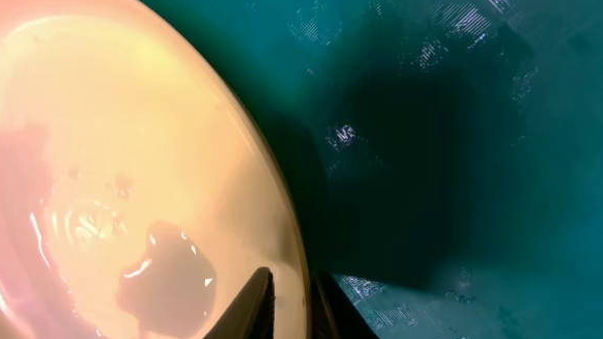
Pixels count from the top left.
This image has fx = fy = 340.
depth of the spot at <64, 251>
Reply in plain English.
The camera sees the spot at <64, 251> at a depth of 0.135 m.

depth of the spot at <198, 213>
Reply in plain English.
The camera sees the spot at <198, 213> at a depth of 0.113 m.

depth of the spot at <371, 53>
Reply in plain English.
The camera sees the spot at <371, 53> at a depth of 0.089 m.

